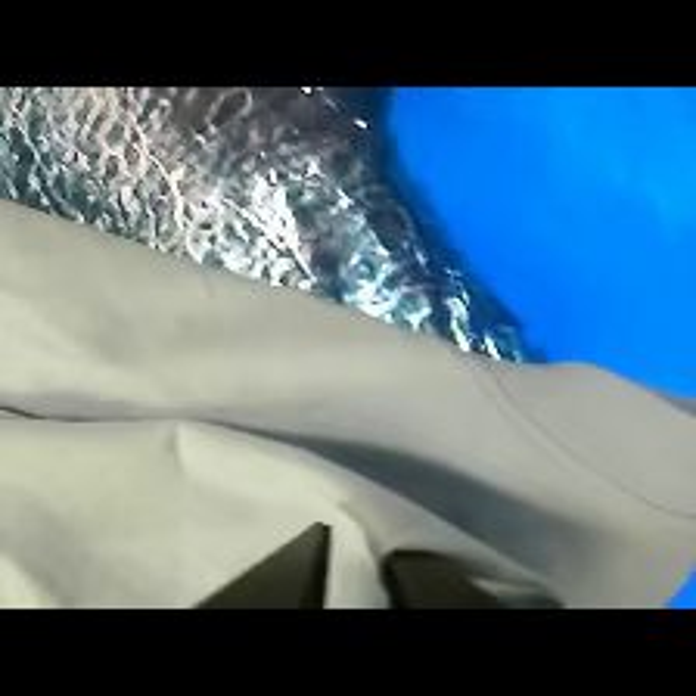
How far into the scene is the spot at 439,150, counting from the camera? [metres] Around 0.213 m.
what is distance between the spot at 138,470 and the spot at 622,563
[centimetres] Roughly 14.0 cm in a straight line.
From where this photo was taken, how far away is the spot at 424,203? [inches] 8.4 in, roughly.
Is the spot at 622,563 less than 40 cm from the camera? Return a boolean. true
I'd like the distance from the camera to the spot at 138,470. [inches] The camera is 8.8 in from the spot at 138,470.
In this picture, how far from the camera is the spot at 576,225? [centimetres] Roughly 20.1 cm.
